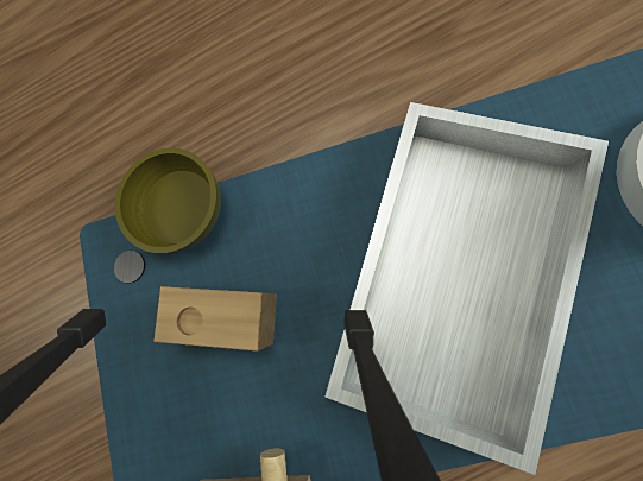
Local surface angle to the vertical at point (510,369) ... 89°
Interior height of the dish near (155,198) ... 0.019 m
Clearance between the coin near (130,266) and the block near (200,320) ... 0.035 m
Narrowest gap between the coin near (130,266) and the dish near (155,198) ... 0.014 m
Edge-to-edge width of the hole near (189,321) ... 0.016 m
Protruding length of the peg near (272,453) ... 0.020 m
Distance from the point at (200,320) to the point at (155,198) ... 0.098 m
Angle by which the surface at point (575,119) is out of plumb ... 90°
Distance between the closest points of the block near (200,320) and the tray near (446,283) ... 0.041 m
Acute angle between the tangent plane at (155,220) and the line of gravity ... 90°
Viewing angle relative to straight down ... 11°
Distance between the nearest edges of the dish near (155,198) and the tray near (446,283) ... 0.096 m
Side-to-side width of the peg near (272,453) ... 0.013 m
